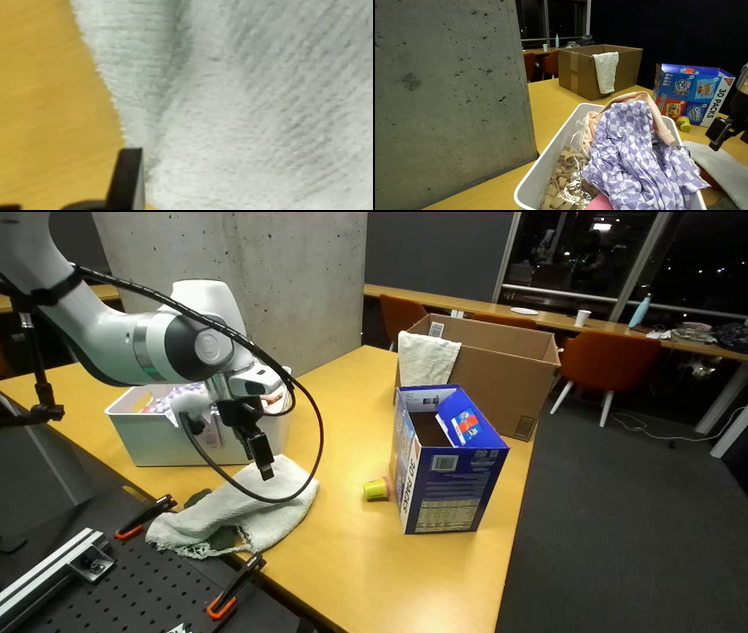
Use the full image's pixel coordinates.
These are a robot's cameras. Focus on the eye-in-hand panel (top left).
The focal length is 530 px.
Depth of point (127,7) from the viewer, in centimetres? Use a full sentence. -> Point (127,7) has a depth from the camera of 26.7 centimetres.
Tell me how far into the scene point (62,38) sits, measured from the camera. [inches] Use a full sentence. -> Seen from the camera, point (62,38) lies at a depth of 11.1 inches.
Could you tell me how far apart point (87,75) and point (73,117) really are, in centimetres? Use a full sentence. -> The distance from point (87,75) to point (73,117) is 2.9 centimetres.
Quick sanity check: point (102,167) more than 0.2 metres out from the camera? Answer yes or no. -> Yes
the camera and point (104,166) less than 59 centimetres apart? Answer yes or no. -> Yes
